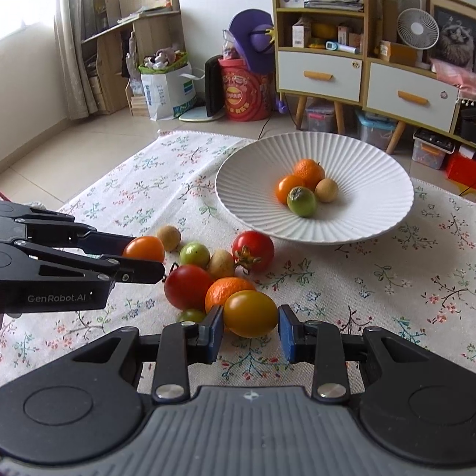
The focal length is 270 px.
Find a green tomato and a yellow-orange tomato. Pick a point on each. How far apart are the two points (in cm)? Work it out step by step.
Green tomato: at (302, 204), depth ~ 25.9 cm
Yellow-orange tomato: at (288, 182), depth ~ 28.2 cm
Difference in the image plane ~ 2.8 cm
Depth difference = 28.2 - 25.9 = 2.3 cm
Distance = sqrt(difference in the image plane**2 + depth difference**2) = sqrt(2.8**2 + 2.3**2) = 3.6 cm
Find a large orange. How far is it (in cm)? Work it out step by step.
Position in the image: (225, 287)
Opposite edges: (205, 299), (246, 279)
Size in the image = sqrt((246 - 205)**2 + (299 - 279)**2) = 46 px
Actual size ~ 3.2 cm
Distance = focal length * actual size / size in the image = 270 * 3.2 / 46 = 18.8 cm
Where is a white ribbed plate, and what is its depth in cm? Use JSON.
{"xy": [376, 190], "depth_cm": 27.2}
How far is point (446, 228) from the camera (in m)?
0.266
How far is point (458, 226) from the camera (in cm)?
26.6
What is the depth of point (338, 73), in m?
0.883
